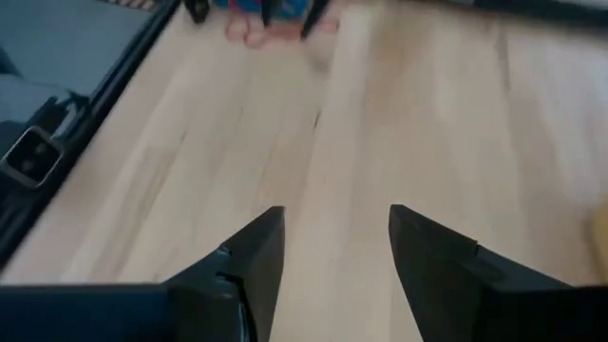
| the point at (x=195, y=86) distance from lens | 0.374 metres |
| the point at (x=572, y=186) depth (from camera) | 0.352 metres |
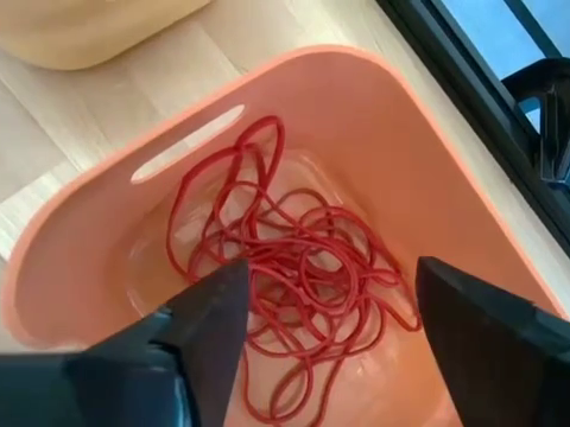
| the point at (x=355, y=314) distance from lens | 0.202 metres |
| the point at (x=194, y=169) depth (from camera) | 0.158 metres |
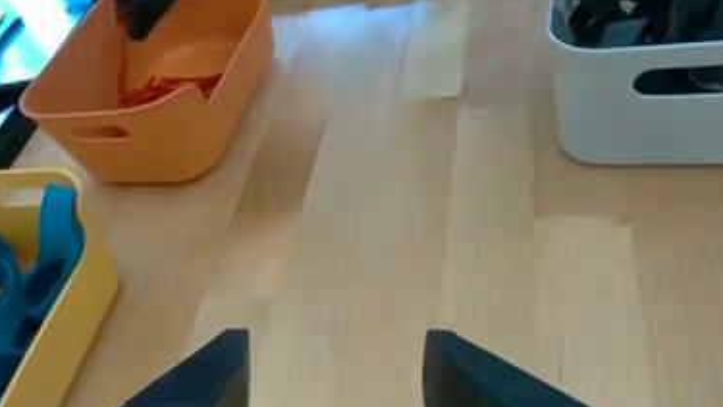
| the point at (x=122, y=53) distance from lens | 0.533 metres |
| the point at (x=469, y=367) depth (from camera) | 0.091 metres |
